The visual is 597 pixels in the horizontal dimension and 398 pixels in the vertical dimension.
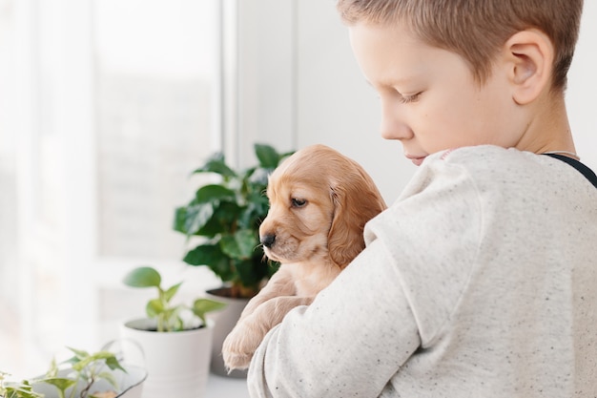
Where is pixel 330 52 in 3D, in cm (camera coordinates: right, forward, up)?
(7, 151, 33)

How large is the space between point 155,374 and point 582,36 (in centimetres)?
96

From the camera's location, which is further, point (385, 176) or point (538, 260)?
point (385, 176)

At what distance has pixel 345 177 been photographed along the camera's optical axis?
2.41 feet

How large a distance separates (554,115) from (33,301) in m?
2.52

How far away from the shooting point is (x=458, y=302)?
51 cm

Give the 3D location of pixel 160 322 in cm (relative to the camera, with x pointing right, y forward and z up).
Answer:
(-27, 130, -24)

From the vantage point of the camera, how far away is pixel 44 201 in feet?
8.56

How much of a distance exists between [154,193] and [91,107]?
336mm

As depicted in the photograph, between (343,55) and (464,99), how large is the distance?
910 mm

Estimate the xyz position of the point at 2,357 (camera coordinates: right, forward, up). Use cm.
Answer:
(-156, 350, -83)

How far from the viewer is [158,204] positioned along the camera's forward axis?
85.2 inches

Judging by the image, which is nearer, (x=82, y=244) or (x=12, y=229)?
(x=82, y=244)

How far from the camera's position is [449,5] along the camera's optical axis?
570 mm

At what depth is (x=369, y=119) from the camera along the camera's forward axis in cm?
139

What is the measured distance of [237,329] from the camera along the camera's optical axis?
71 cm

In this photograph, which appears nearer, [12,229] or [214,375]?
[214,375]

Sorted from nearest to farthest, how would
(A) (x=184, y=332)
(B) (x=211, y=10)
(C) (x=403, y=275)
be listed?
(C) (x=403, y=275), (A) (x=184, y=332), (B) (x=211, y=10)

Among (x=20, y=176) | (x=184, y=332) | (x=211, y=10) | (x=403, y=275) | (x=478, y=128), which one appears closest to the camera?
(x=403, y=275)

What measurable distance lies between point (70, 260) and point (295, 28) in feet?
3.65

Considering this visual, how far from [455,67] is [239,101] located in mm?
1295

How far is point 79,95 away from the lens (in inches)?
83.0

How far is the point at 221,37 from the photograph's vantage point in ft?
6.18
